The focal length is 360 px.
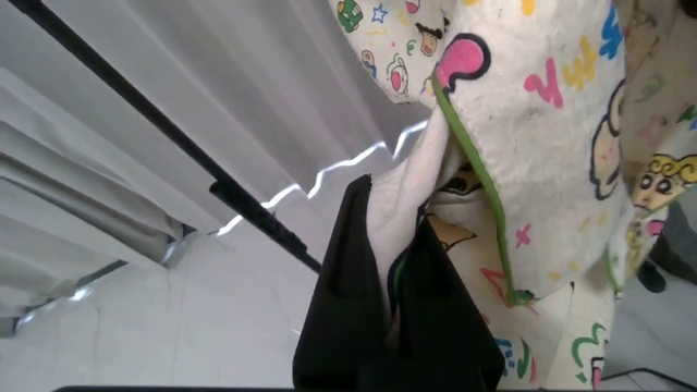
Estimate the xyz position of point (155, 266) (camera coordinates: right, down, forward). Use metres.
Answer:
(-0.915, 0.324, 1.671)

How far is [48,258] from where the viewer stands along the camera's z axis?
1.651 meters

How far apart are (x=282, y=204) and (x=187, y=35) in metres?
0.797

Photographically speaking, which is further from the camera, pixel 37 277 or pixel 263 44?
pixel 37 277

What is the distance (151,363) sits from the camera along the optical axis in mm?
1457

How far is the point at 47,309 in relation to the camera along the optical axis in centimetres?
193.4

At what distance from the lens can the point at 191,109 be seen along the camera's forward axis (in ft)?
4.016

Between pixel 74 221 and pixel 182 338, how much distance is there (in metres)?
0.644

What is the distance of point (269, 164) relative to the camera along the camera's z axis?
1.491m

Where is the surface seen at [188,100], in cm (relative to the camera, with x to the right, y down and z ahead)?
(-54.0, -33.3, 119.7)

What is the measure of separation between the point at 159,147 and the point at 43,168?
411 mm

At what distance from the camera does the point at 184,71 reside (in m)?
1.114

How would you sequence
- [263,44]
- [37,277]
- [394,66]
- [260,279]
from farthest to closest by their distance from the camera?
[37,277]
[260,279]
[263,44]
[394,66]

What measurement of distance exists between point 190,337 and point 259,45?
1163 millimetres

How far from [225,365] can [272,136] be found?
2.893ft

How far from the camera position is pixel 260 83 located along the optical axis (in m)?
1.217

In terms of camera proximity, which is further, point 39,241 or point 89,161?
point 39,241

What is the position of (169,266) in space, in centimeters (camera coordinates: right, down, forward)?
(-86.0, 32.9, 169.8)

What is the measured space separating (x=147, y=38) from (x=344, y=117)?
705 millimetres

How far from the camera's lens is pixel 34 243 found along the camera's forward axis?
61.44 inches

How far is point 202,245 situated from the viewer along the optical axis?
5.496ft

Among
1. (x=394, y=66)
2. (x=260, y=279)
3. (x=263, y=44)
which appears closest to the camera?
(x=394, y=66)

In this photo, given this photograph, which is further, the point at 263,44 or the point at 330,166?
the point at 330,166
